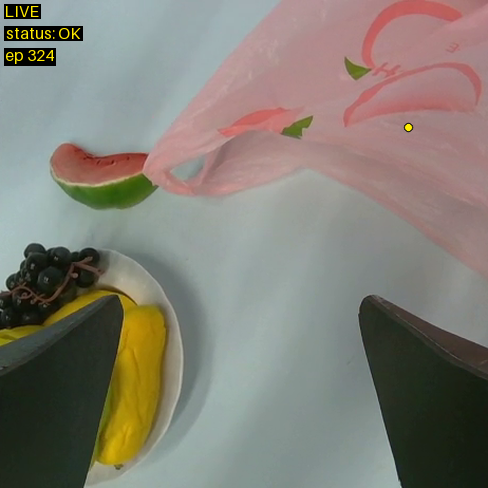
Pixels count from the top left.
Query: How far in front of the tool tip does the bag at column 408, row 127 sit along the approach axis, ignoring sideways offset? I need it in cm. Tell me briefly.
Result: 12.4 centimetres more.
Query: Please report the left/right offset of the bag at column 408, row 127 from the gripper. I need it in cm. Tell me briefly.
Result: 9.5 centimetres to the right, roughly.
